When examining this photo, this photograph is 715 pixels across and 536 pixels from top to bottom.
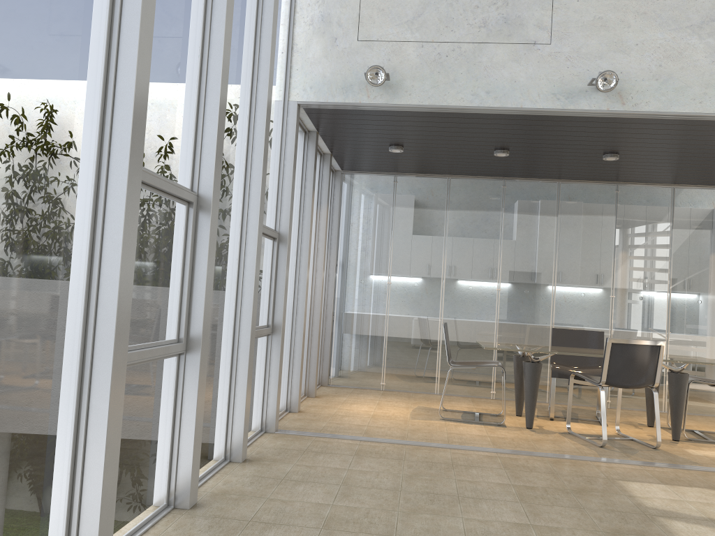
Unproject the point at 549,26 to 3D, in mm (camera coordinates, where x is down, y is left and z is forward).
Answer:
(-1912, -1520, 4893)

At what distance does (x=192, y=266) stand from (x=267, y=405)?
209 centimetres

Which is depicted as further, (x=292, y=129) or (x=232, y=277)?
(x=292, y=129)

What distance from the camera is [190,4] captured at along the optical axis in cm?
308

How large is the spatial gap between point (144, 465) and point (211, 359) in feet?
2.98

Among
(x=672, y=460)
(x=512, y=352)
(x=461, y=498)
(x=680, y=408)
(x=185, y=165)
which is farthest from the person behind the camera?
(x=512, y=352)

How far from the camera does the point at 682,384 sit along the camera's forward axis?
18.4 feet

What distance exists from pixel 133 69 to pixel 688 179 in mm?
6553

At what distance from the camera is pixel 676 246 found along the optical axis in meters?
7.37

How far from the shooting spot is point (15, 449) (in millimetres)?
1926

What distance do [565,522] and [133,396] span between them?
7.60 ft

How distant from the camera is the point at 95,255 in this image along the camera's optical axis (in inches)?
90.0

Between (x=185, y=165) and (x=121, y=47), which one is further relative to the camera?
(x=185, y=165)

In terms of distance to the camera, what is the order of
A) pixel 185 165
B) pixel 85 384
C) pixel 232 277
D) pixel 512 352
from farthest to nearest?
1. pixel 512 352
2. pixel 232 277
3. pixel 185 165
4. pixel 85 384

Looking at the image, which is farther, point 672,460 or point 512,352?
point 512,352

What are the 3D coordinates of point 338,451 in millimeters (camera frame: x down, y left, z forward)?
(1335, 135, 4512)

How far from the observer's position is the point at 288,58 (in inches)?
201

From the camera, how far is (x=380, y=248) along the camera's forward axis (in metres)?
7.69

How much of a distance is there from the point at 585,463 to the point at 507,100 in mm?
2841

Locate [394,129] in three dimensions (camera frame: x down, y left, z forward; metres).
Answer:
(-1.28, -0.35, 5.72)

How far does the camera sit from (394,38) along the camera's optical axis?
16.5 feet

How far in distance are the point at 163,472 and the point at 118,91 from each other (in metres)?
1.85

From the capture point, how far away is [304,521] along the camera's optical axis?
10.1ft
